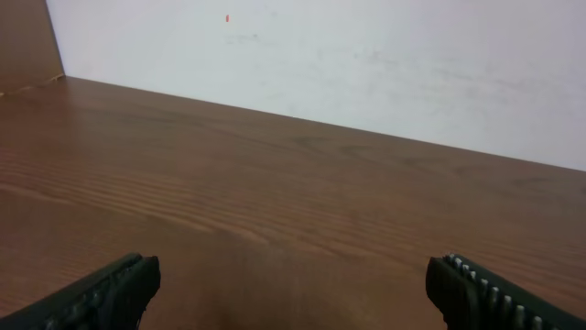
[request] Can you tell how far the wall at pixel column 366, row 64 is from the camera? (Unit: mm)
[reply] Maybe 550 mm.
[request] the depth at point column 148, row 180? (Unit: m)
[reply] Close to 0.383 m.
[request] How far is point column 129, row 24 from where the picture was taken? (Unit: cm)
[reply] It's about 56.1 cm away.
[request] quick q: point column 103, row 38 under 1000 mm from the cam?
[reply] Yes.
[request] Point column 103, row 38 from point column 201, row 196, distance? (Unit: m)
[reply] 0.444 m or so.
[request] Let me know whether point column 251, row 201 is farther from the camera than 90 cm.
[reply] No.
